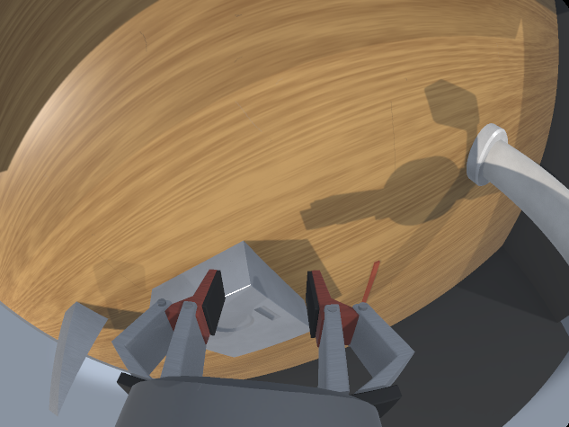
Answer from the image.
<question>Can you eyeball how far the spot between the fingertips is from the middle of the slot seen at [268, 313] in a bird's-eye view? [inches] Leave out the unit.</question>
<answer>3.4</answer>
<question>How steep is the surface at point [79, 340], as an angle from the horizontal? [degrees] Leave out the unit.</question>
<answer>90</answer>
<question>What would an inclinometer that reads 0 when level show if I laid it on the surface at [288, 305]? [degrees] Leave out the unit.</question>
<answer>89</answer>
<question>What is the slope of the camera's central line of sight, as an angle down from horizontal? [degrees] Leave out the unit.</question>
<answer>49</answer>
